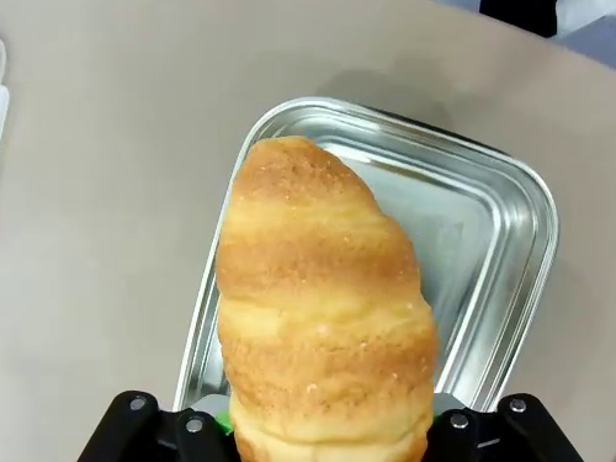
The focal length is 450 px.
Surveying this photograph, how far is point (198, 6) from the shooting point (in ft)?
0.732

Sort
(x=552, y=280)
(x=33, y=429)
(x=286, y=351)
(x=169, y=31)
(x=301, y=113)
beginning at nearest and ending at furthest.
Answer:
(x=286, y=351) < (x=301, y=113) < (x=552, y=280) < (x=169, y=31) < (x=33, y=429)

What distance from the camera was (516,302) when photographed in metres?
0.163

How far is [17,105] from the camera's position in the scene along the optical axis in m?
0.256

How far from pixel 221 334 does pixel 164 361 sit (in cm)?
17.4

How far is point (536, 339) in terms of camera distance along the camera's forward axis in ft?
0.670

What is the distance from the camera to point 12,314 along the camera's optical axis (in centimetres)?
27.2

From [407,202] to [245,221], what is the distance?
0.131 m

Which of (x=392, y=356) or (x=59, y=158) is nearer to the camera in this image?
(x=392, y=356)

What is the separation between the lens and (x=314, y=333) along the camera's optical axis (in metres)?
0.083

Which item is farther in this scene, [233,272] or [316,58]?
[316,58]

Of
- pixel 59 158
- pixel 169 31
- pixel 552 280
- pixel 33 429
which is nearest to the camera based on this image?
pixel 552 280

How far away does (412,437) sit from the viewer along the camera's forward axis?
0.291 ft

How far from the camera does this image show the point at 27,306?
267mm

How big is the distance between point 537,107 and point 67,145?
0.270 metres

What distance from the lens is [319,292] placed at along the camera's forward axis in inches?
3.38

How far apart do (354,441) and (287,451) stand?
0.014 meters

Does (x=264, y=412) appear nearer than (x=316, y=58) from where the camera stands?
Yes

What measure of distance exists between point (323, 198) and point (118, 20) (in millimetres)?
221

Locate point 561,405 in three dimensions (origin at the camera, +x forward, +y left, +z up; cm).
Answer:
(20.4, -13.8, -9.7)

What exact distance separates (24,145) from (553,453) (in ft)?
1.058

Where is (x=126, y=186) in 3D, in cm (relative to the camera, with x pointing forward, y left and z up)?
(24.1, 10.5, 2.5)

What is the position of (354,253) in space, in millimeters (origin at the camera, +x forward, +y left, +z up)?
(88, -9, -4)
